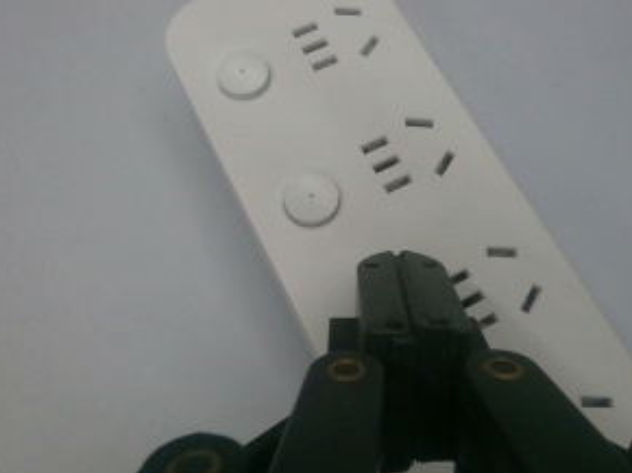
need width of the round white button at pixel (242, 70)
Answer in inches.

Around 0.5 inches

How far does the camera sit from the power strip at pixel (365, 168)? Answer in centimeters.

Around 12.4 centimeters

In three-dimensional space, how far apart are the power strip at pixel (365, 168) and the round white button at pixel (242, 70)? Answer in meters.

Around 0.044 meters

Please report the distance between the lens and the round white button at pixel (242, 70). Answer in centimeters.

Around 13.0 centimeters

